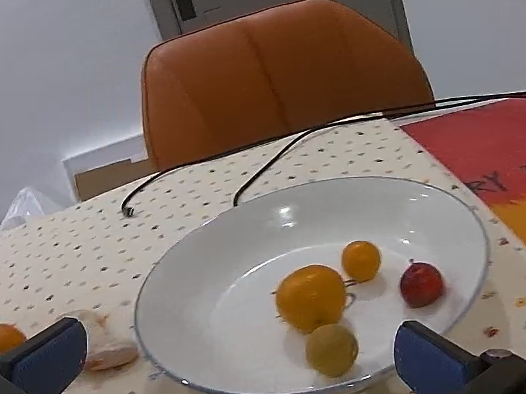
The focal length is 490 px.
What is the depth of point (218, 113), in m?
0.695
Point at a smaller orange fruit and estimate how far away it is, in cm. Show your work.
Location: (362, 260)
Opposite edges: (361, 241), (361, 282)
Span in the image = 282 - 241 = 41 px
True span ≈ 2.5 cm
Distance = focal length × true span / span in the image = 490 × 2.5 / 41 = 29.9 cm
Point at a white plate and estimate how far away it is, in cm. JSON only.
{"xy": [208, 321], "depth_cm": 29.6}
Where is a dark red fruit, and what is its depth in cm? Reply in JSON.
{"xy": [423, 281], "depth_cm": 24.4}
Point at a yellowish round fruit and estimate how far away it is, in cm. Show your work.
Location: (312, 295)
Opposite edges: (277, 311), (344, 285)
Span in the image = √((344 - 277)² + (311 - 285)²) = 72 px
True span ≈ 3.9 cm
Distance = focal length × true span / span in the image = 490 × 3.9 / 72 = 26.5 cm
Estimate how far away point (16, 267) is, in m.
0.482
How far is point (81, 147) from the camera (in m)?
1.779
